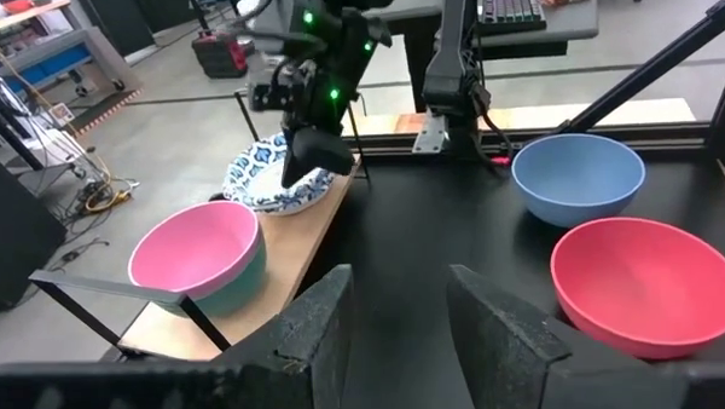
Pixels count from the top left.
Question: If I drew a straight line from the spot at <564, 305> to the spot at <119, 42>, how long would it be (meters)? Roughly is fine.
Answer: 5.89 meters

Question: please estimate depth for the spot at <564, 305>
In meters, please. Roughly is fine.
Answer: 0.37 meters

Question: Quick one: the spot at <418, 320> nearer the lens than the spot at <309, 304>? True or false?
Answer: false

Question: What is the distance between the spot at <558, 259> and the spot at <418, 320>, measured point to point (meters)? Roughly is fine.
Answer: 0.17 meters

